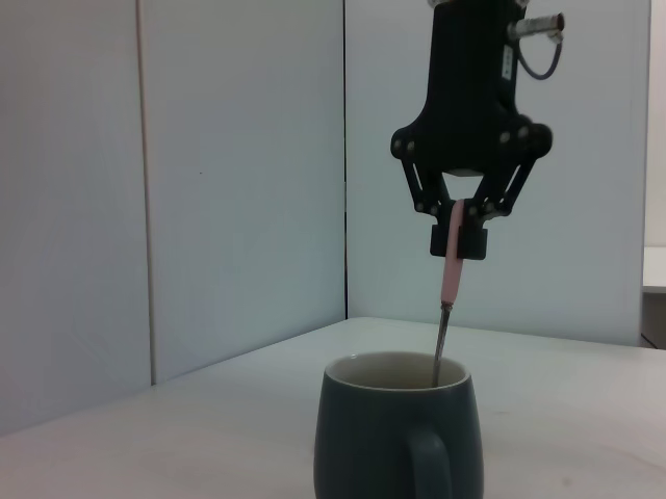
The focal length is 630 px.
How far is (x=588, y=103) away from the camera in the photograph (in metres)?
0.78

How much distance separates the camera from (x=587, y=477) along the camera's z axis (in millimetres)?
421

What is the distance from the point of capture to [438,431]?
0.964ft

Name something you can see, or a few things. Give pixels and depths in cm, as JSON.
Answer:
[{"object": "cup", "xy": [400, 439], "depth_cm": 29.2}]

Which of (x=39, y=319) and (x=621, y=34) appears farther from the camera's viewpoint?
(x=621, y=34)

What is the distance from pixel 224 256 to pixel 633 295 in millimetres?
495

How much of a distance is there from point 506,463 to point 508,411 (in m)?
0.11

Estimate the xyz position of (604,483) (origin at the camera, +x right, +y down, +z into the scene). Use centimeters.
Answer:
(17.9, 15.0, 41.2)

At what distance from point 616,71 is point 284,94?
0.40 metres

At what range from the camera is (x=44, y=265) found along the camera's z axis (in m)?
0.53

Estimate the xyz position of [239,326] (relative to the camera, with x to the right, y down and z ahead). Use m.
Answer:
(-0.103, 0.090, 0.758)

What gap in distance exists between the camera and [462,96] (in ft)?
1.18

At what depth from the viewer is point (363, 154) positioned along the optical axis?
3.091ft

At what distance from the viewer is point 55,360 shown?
1.792 feet

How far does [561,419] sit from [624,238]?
33.5 centimetres

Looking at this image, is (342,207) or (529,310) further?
(342,207)

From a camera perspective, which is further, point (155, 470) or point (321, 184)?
point (321, 184)

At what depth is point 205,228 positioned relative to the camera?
2.278 ft
